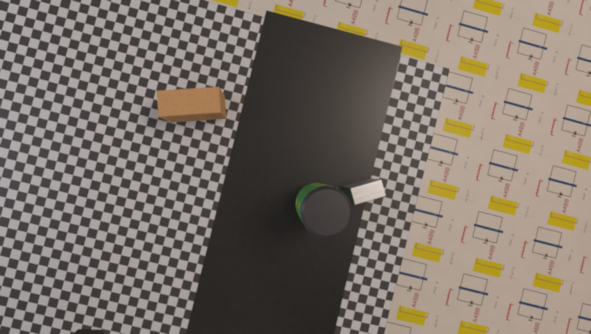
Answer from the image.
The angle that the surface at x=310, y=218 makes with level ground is 0 degrees.
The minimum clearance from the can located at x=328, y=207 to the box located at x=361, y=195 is 14 mm.
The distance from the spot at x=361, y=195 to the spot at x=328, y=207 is 82 mm.
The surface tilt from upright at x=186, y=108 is 90 degrees.
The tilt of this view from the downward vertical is 3 degrees.
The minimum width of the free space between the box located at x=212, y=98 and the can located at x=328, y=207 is 162 mm.
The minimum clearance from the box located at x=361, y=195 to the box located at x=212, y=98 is 213 mm.
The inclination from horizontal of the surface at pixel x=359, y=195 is 0 degrees.
